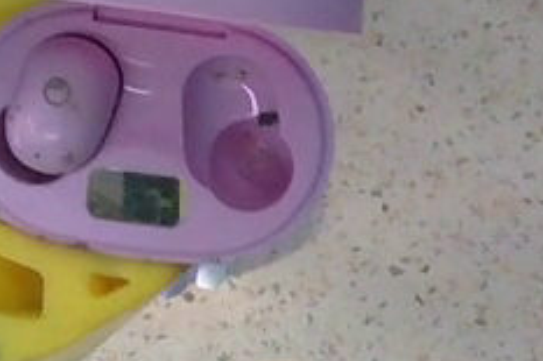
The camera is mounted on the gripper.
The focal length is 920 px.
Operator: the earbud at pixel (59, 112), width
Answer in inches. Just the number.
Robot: 0.6
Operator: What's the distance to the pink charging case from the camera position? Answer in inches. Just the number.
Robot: 5.6
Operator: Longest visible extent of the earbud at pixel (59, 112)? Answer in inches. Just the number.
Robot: 0.8
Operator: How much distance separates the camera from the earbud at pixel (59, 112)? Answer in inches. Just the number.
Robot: 5.3
